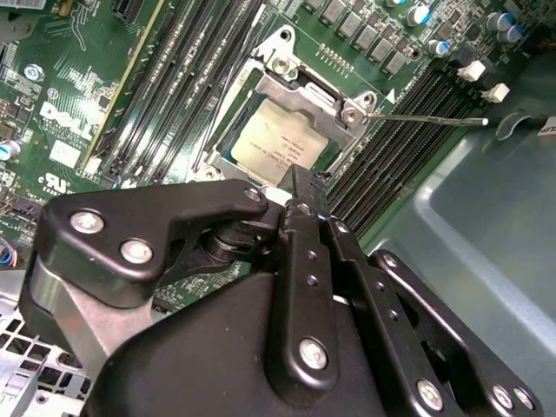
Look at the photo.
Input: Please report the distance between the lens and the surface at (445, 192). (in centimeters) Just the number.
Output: 20.3
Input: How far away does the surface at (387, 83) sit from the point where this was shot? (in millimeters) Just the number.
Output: 185
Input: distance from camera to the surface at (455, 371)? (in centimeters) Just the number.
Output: 9.1
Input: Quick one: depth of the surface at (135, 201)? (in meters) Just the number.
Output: 0.080
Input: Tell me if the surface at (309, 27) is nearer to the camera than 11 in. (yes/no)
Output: Yes
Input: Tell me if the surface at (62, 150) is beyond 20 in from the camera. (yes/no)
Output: No
